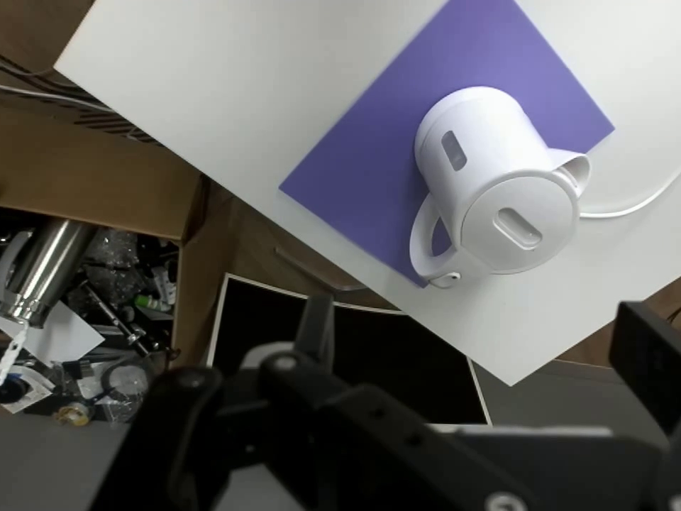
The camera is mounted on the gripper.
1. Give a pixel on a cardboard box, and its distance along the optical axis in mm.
(188, 283), 1075mm
